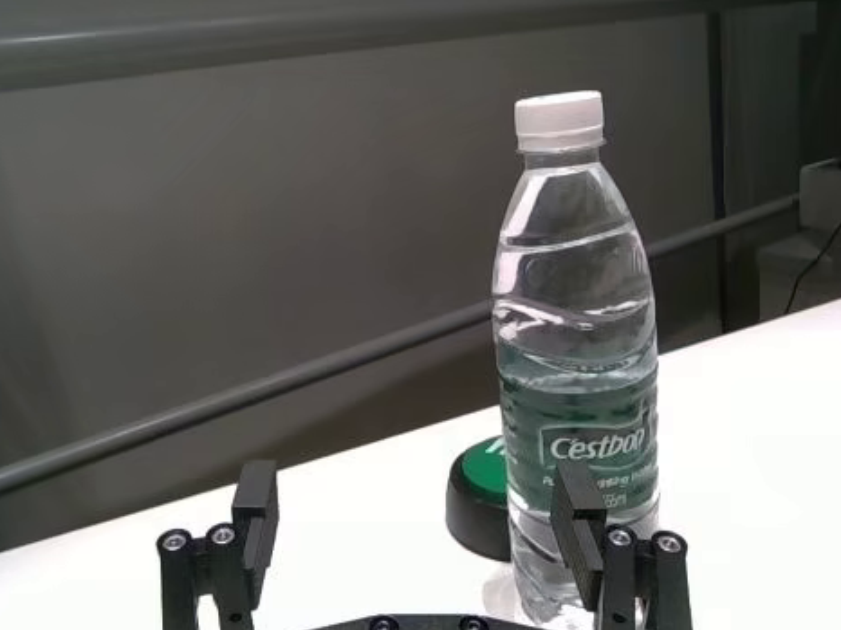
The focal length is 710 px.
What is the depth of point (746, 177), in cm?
134.5
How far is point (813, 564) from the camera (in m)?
0.327
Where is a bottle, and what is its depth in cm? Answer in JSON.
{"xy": [574, 331], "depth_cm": 25.7}
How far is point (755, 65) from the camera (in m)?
1.296
